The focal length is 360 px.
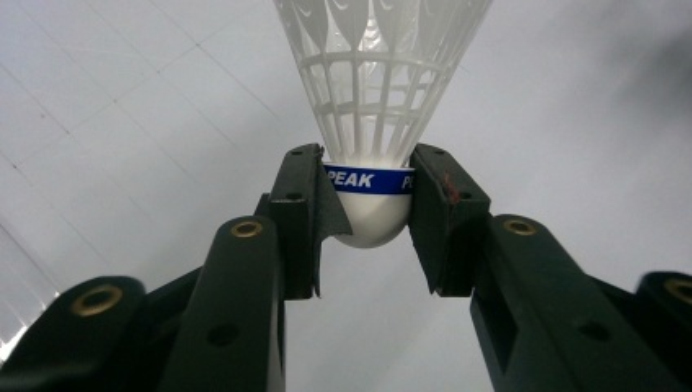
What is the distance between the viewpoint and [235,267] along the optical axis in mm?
66

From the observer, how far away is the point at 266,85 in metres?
0.220

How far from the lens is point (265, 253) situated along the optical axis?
69mm

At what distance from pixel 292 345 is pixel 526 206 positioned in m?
0.161

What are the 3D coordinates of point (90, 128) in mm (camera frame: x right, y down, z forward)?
(-143, -38, 197)

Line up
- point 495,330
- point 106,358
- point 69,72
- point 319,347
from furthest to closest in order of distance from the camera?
1. point 69,72
2. point 319,347
3. point 495,330
4. point 106,358

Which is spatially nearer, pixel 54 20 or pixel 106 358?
pixel 106 358

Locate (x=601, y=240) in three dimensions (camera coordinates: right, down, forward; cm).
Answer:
(16.0, 2.8, 22.1)

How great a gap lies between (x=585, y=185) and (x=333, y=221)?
0.211 m

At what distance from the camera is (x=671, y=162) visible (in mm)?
245

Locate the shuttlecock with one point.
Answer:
(376, 98)

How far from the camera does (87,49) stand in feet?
0.690

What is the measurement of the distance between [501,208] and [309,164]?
16.2 centimetres

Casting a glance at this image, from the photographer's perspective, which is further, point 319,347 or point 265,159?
point 265,159

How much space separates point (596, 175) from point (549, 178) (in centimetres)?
3.6

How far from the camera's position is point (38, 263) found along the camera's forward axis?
0.172m

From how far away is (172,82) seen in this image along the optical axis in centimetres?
21.2

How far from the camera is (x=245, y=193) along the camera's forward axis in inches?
7.80
